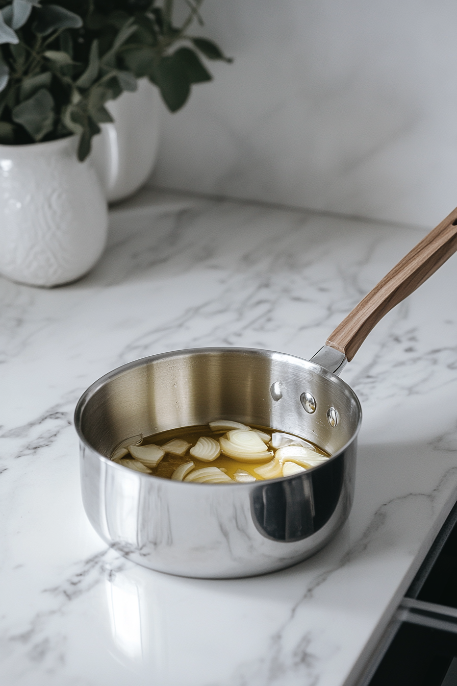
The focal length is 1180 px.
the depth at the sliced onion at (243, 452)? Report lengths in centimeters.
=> 75.7 cm
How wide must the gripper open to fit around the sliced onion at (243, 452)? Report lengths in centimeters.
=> 2.1 cm
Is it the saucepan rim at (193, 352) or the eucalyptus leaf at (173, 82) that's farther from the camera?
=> The eucalyptus leaf
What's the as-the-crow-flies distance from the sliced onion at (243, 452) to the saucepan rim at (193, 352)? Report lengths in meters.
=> 0.078 m
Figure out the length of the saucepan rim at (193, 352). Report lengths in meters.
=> 0.179 m
